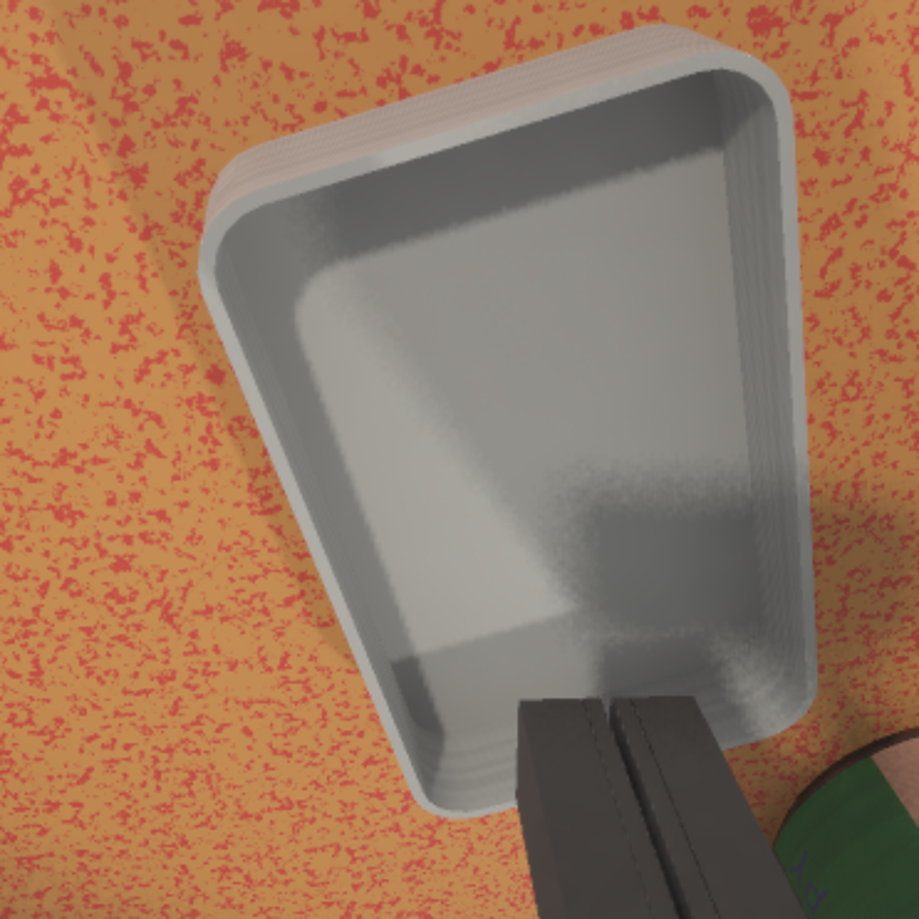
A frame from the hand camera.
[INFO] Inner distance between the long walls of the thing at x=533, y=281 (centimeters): 6.7 cm
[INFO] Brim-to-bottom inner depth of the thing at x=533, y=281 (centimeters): 1.7 cm
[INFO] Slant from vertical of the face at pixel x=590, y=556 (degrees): 90 deg
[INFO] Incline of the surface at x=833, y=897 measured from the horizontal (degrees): 90 deg
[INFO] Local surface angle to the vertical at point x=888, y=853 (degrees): 0 deg
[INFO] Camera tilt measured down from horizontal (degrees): 54 deg
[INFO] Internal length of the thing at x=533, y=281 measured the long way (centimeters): 11.4 cm
